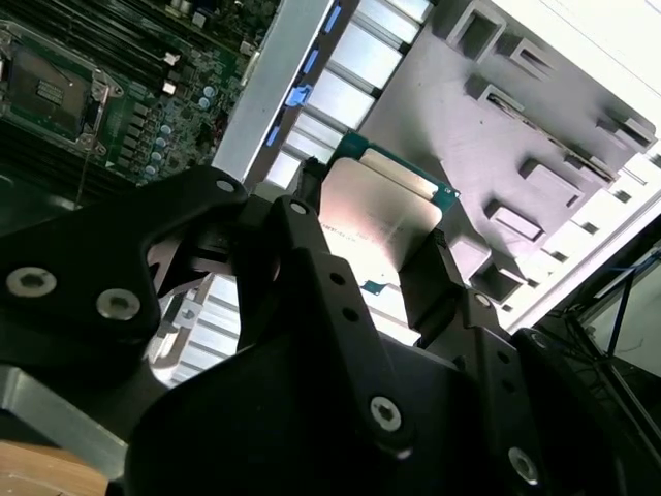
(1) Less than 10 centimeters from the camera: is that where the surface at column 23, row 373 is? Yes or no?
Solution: Yes.
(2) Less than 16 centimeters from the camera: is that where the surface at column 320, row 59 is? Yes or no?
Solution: No.
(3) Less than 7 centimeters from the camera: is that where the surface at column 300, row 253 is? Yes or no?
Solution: No.
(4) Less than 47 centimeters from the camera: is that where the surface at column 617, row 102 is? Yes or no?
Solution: Yes.
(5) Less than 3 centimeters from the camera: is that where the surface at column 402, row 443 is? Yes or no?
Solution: No.
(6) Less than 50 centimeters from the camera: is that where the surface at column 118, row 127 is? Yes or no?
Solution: Yes.
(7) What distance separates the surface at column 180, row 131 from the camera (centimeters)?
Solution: 33.4 centimeters.
